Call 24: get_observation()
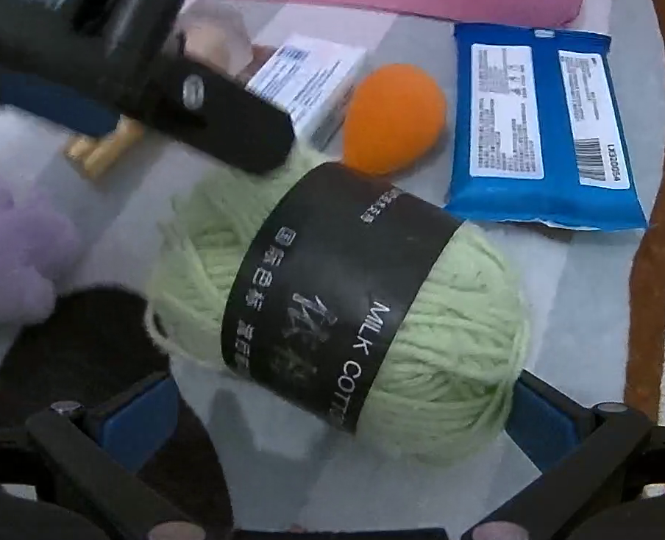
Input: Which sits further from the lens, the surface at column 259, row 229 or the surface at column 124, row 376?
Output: surface at column 124, row 376
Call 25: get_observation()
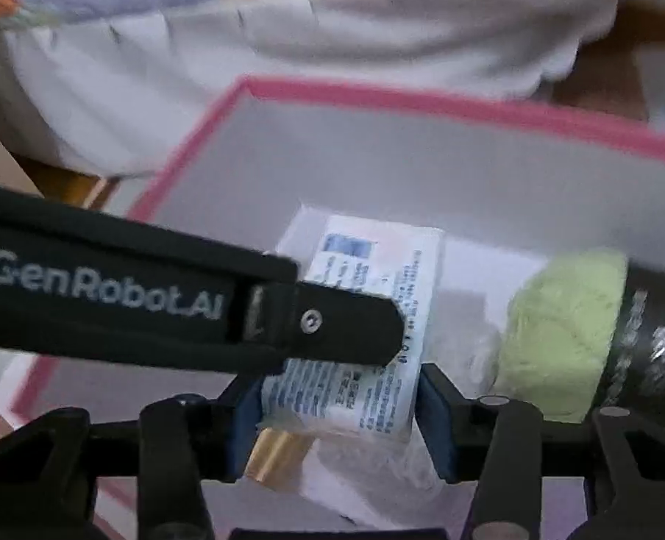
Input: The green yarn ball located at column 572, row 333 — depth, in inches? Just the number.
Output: 7.6
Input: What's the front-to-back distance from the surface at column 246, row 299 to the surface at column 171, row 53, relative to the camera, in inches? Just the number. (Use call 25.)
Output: 10.0
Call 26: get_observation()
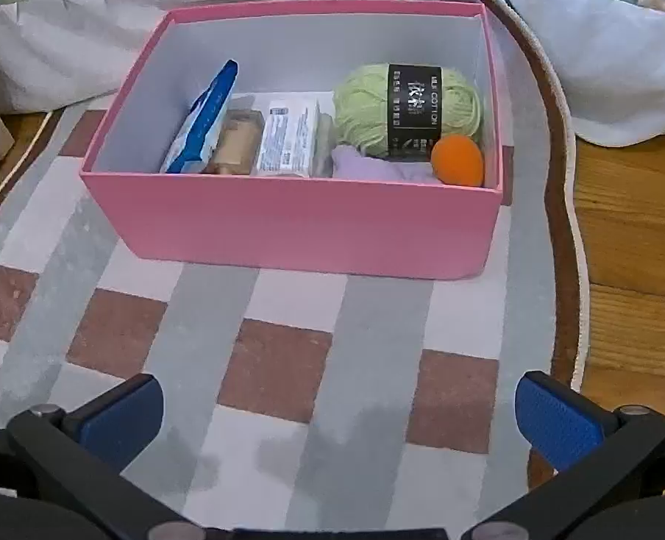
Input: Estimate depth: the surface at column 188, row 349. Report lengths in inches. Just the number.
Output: 15.4
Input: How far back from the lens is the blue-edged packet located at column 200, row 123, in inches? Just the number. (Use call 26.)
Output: 16.8
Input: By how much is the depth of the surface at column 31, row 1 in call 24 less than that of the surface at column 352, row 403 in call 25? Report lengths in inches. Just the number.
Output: 2.5
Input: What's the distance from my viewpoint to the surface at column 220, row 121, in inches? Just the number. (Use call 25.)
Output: 10.5
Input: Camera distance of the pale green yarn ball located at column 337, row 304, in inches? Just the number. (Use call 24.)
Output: 5.2
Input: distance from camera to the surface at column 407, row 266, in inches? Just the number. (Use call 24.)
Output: 5.2
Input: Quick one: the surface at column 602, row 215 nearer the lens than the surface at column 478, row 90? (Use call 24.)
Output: yes
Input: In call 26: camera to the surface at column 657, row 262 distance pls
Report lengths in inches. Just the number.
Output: 15.7
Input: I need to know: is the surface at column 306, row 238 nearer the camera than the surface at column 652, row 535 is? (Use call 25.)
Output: no
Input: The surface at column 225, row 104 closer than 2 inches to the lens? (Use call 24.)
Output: no
